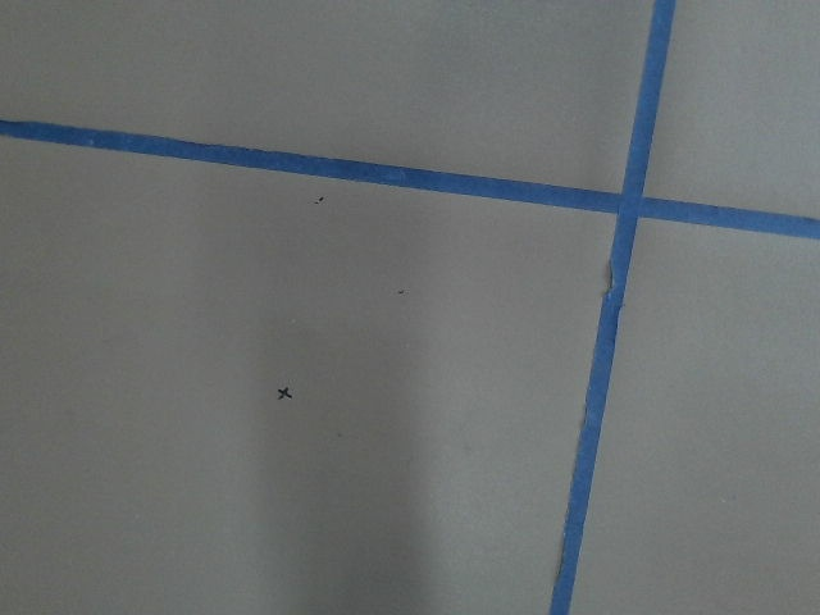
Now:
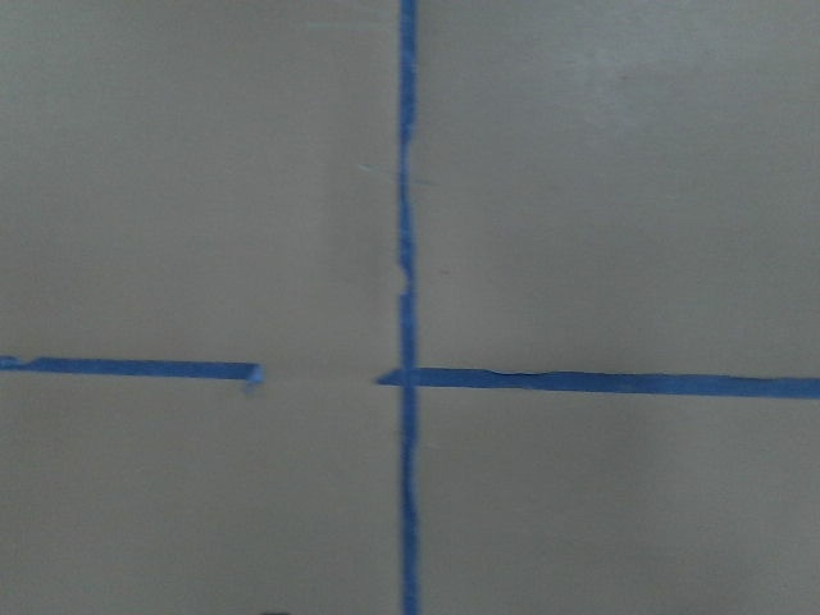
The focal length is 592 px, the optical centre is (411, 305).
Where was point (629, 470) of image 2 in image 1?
[91, 220]
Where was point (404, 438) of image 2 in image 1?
out of view
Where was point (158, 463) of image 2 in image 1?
out of view
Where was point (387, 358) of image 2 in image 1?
out of view
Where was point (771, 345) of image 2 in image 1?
[216, 117]
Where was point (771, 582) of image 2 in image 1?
[194, 323]
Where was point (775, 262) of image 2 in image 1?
[229, 40]
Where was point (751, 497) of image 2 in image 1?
[185, 251]
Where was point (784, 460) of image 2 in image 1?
[215, 221]
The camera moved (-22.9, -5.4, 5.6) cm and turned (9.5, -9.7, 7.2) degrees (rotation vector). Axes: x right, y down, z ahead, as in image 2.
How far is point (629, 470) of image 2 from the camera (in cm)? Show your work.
In image 1: (91, 220)
Lens distortion: small
With the camera's turn undone = (91, 220) rotated by (-9.5, 9.7, -7.2) degrees = (210, 353)
Disparity in x = 210 - 629 = -419 px
Pixels from centre = 210 - 411 = -201 px
Depth = (focal length * move right - pixels from centre * move ahead) / disparity = (592 * (-22.9) - (-201) * 5.6) / (-419) = (-13556.8 - (-1125.6)) / (-419) = -12431.2 / (-419) = 29.7 cm
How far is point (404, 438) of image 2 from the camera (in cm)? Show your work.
In image 1: out of view, so can't triangulate
Depth: about 32.5 cm
